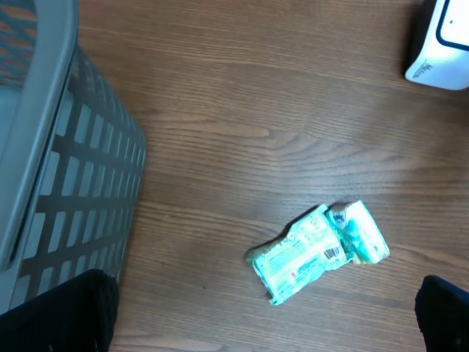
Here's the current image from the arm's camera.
Guess how far the grey basket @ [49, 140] is from the lens. (in cm) Reply in plain English. From where the picture was taken, the grey basket is about 15.6 cm away.
Is the white barcode scanner inside 24 cm of the manipulator's finger tips? no
Q: in the end effector's frame, how should the end effector translate to align with the grey basket in cm? Reply in plain English. Along its own axes, the gripper should go toward the grey basket by 10.6 cm left and 2.0 cm up.
